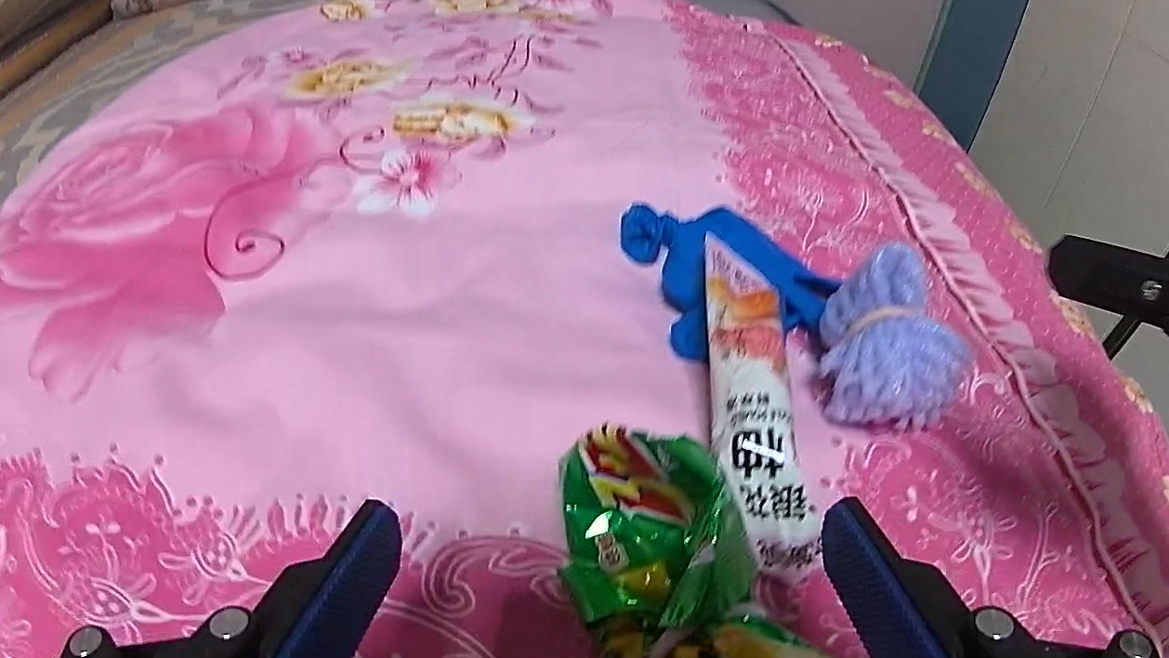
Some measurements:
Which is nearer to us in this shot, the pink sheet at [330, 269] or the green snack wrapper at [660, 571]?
the green snack wrapper
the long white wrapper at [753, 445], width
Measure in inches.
1.0 inches
